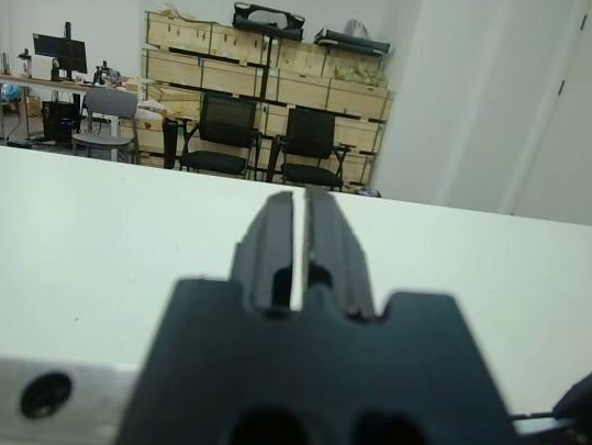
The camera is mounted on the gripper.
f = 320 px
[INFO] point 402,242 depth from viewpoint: 0.48 m.
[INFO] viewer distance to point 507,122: 2.41 m.
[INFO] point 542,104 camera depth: 2.31 m.
